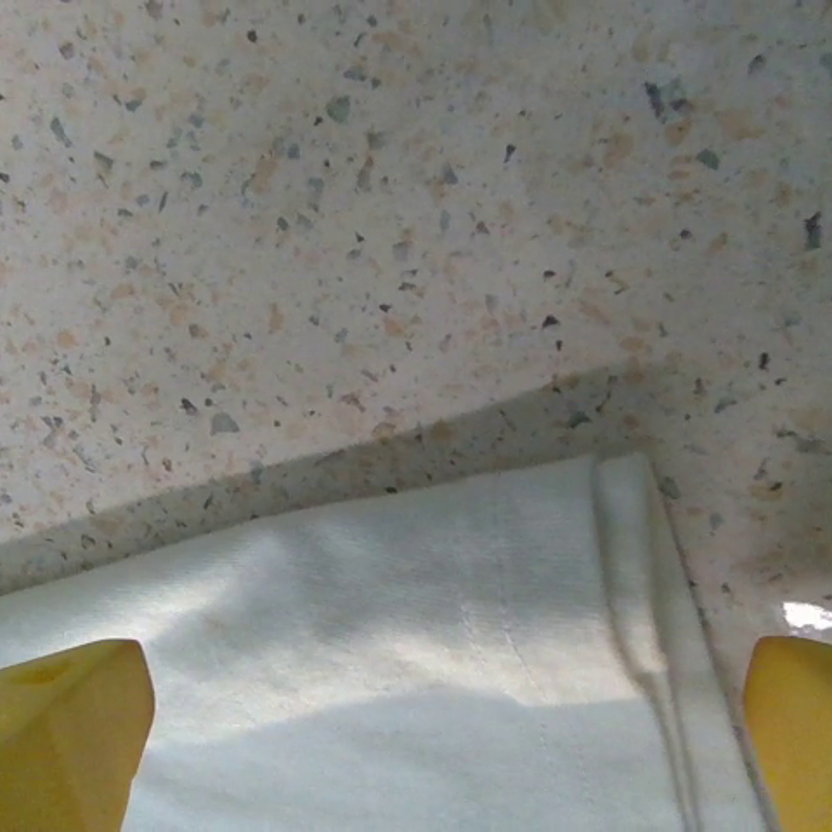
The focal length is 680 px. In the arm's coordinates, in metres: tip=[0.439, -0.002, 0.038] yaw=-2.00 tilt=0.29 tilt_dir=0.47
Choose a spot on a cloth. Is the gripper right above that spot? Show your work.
Cloth: pixel (474, 654)
Going straight down, the gripper lands at: (473, 598)
Error right in the picture: about 0.001 m
Error up in the picture: about -0.011 m
Picture right, in the arm's axes = (cos(yaw), sin(yaw)) = (cos(-2.00), sin(-2.00)) = (-0.416, -0.909)
Picture up, in the arm's axes = (-sin(yaw), cos(yaw)) = (0.909, -0.416)
Move = error right * picture right + error up * picture up = 0.001 * (-0.416, -0.909) + (-0.011) * (0.909, -0.416) = (-0.010, 0.004) m
Goal = tip + move = (0.439, -0.002) + (-0.010, 0.004) = (0.429, 0.002) m
Length of the move = sqrt((-0.010)^2 + 0.004^2) = 0.011 m
Lined up (within 0.02 m)? 0.011 < 0.02, so yes
